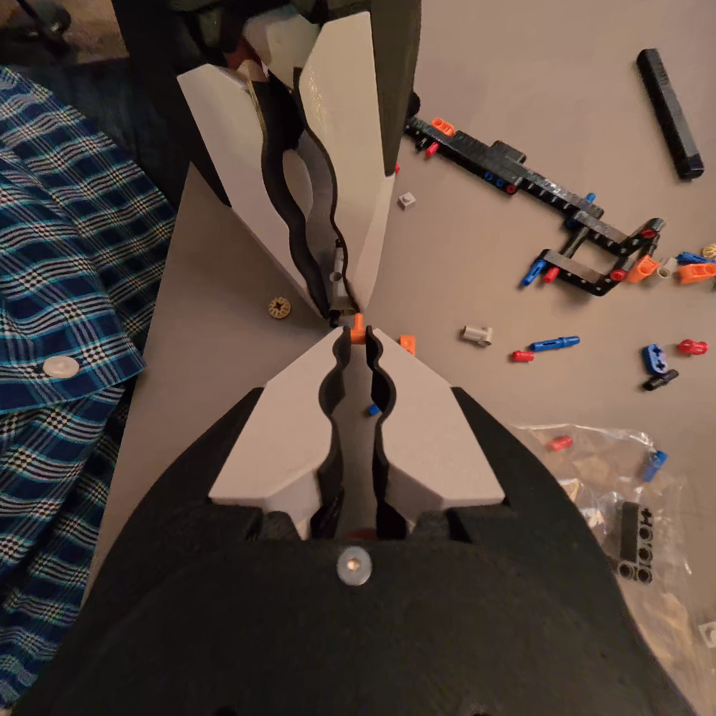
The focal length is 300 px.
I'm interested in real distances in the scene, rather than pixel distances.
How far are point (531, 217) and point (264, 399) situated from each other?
189 mm

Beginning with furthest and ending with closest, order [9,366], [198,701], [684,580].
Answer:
[684,580] > [9,366] > [198,701]

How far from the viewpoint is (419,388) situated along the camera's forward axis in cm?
9.4

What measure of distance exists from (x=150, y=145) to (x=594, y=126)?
0.303 metres

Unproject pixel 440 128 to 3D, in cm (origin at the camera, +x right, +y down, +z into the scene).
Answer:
(5.3, -14.7, 19.3)

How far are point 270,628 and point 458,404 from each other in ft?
0.220

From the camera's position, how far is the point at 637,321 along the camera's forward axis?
164 millimetres

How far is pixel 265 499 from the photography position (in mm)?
63

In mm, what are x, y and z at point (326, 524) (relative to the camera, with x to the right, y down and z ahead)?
(-15, 81, 145)

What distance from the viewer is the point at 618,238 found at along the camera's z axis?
6.62 inches

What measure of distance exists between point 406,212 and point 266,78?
98 mm

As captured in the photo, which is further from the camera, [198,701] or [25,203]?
[25,203]

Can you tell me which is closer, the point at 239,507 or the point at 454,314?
the point at 239,507

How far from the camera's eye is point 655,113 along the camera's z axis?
197 millimetres

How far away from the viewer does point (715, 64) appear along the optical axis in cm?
20.4

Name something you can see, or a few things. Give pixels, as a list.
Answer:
- orange pin [357,333]

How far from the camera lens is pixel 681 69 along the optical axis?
205mm

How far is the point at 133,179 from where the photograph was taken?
0.206 meters
